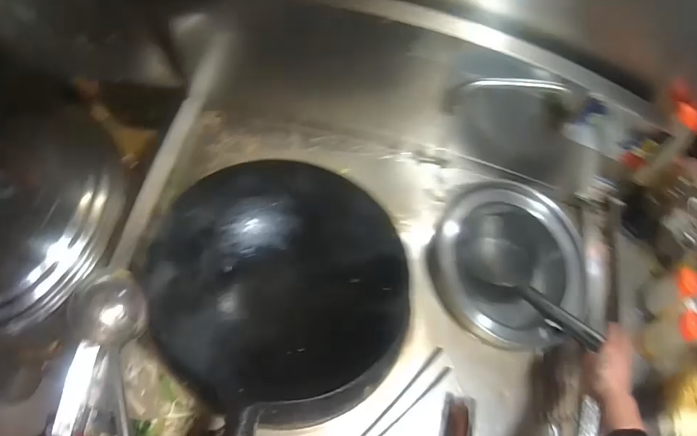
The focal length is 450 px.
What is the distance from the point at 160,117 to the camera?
1.040 metres

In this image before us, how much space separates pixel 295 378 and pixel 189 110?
54.9 cm

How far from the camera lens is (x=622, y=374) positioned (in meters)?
0.472

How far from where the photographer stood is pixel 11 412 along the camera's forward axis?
3.448 feet

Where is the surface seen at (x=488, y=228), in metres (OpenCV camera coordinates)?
(0.266, 0.014, 0.816)

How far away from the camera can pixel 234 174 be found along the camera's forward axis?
653 millimetres

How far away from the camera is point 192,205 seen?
0.619 m

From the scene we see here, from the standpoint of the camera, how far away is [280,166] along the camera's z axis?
67.8 centimetres

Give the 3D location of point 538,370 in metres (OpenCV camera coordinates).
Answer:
(0.341, 0.248, 0.698)

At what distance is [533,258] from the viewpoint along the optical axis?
0.797 m

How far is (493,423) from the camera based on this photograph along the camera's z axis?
2.064 ft

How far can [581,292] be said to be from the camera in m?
0.754

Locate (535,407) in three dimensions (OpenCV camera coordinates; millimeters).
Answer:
(337, 309, 676)
